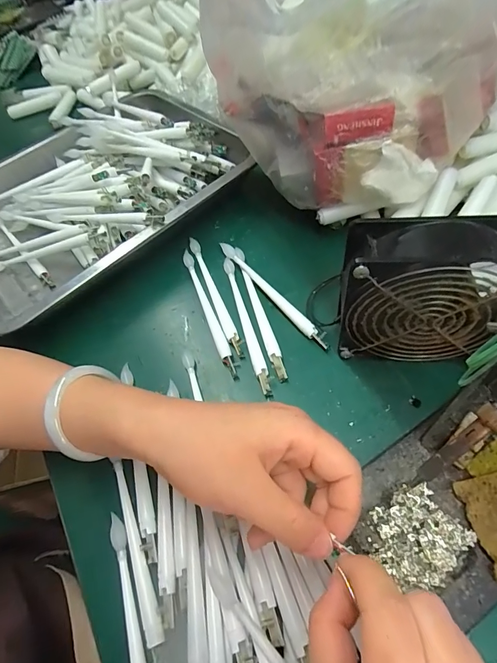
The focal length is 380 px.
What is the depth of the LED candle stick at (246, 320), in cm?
35.1
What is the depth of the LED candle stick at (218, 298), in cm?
37.5
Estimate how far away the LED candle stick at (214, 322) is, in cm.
36.6
